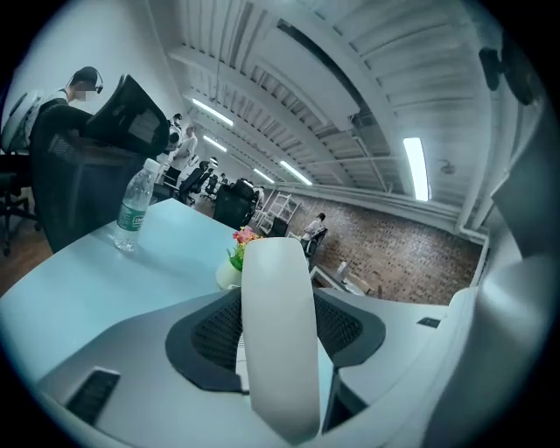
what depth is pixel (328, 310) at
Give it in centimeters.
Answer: 7.1 centimeters
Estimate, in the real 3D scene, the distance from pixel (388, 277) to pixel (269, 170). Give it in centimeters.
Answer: 532.3 centimeters
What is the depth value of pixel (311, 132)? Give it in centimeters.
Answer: 262.1 centimeters
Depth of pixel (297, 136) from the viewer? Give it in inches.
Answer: 102.1 inches
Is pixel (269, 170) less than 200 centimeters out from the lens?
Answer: no
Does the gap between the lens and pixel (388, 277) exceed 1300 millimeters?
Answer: yes
